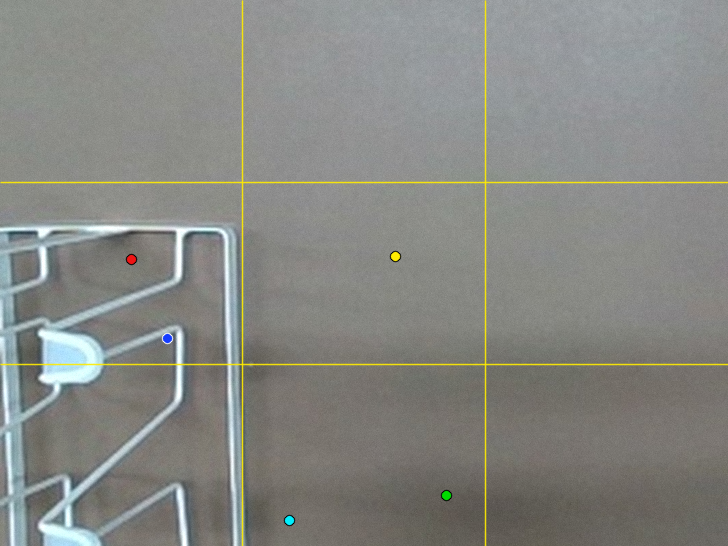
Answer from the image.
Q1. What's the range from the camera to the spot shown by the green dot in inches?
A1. The depth at the spot shown by the green dot is 22.1 inches.

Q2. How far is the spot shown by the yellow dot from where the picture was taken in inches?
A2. Looking through the camera, the spot shown by the yellow dot is about 21.6 inches away.

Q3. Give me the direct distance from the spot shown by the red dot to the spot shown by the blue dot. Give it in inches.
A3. In the real scene, the spot shown by the red dot and the spot shown by the blue dot are separated by 1.8 inches, point to point.

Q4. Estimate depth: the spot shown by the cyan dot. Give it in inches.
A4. The depth of the spot shown by the cyan dot is 22.8 inches.

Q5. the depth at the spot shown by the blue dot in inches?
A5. Looking through the camera, the spot shown by the blue dot is about 22.7 inches away.

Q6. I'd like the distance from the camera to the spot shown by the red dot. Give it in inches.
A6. Along the camera's viewing axis, the spot shown by the red dot is 22.6 inches out.

